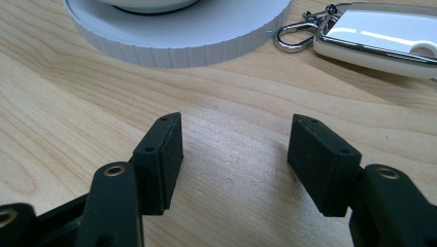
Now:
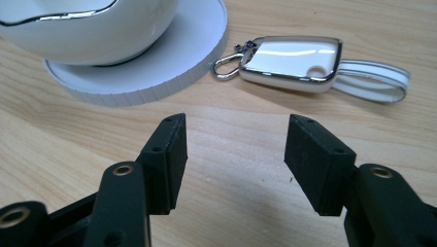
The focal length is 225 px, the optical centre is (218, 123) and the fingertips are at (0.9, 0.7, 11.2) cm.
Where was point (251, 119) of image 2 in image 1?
[328, 103]
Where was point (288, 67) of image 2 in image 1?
[383, 42]
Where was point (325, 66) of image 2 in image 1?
[436, 46]
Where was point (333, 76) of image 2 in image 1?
out of view
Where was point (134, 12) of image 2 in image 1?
out of view
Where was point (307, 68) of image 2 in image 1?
[411, 46]
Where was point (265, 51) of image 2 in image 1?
[350, 21]
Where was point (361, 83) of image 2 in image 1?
out of view
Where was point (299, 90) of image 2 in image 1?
[394, 73]
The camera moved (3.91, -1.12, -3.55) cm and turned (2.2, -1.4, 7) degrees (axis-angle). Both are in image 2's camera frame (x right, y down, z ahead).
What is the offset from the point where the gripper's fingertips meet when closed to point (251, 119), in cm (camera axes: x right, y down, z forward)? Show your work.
In image 1: (328, 103)
Lens distortion: small
With the camera's turn undone = (328, 103) rotated by (-2.2, 1.4, -7) degrees = (332, 98)
Disparity in x = 332 - 251 = 81 px
Pixels from centre = 332 - 218 = 114 px
Depth = (focal length * move right - pixels from centre * move ahead) / disparity = (225 * 3.91 - 114 * (-3.55)) / 81 = (879.75 - (-404.7)) / 81 = 1284.45 / 81 = 15.9 cm
Right of the camera = (x - centre x) * depth / focal length = (251 - 218) * 15.9 / 225 = 2.3 cm
Down from the camera = (y - centre y) * depth / focal length = (119 - 123) * 15.9 / 225 = -0.3 cm
Offset = (right, down, depth) - fingertips = (2.3, -0.3, 15.9) - (0.9, 0.7, 11.2) = (1.4, -1.0, 4.7) cm
Is that point where the fingertips would close? no
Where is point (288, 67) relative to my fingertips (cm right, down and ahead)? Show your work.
In image 1: (383, 42)
Lens distortion: small
With the camera's turn undone = (383, 42) rotated by (-2.2, 1.4, -7) degrees = (378, 30)
Disparity in x = 378 - 288 = 90 px
Pixels from centre = 378 - 218 = 160 px
Depth = (focal length * move right - pixels from centre * move ahead) / disparity = (225 * 3.91 - 160 * (-3.55)) / 90 = (879.75 - (-568)) / 90 = 1447.75 / 90 = 16.1 cm
Right of the camera = (x - centre x) * depth / focal length = (288 - 218) * 16.1 / 225 = 5.0 cm
Down from the camera = (y - centre y) * depth / focal length = (67 - 123) * 16.1 / 225 = -4.0 cm
Offset = (right, down, depth) - fingertips = (5.0, -4.0, 16.1) - (0.9, 0.7, 11.2) = (4.1, -4.7, 4.9) cm
Is that point where the fingertips would close? no
